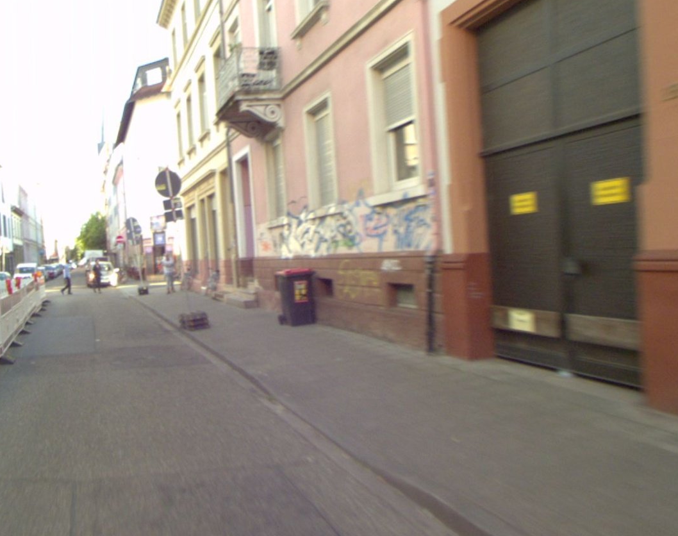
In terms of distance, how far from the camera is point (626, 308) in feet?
18.9

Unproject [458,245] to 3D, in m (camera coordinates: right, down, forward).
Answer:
(1.23, -0.25, 7.27)

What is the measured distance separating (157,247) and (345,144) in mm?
31651

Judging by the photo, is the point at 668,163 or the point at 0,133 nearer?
the point at 668,163

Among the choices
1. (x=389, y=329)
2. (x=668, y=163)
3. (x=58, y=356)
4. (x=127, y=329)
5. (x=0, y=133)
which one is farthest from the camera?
(x=0, y=133)

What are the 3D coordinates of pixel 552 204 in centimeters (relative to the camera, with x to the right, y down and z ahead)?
(189, -61, 637)

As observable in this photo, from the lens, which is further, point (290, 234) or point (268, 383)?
point (290, 234)

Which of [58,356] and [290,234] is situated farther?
[290,234]

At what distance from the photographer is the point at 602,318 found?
5.95m

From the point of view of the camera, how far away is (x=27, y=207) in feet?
225

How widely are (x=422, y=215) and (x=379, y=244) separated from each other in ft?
4.05

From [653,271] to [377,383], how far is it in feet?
9.69

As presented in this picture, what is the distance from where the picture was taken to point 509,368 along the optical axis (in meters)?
7.07

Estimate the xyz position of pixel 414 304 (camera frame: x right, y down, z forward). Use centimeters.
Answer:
(89, 49, 845)

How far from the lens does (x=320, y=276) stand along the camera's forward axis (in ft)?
35.4

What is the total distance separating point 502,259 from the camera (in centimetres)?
711

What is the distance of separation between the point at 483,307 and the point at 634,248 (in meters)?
1.85

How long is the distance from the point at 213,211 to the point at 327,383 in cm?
1367

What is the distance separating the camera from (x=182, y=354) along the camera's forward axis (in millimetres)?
10023

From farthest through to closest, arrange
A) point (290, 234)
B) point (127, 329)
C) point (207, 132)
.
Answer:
point (207, 132)
point (127, 329)
point (290, 234)

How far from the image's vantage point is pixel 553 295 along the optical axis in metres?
6.45

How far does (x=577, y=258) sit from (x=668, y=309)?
48.7 inches

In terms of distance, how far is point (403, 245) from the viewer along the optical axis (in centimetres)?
838
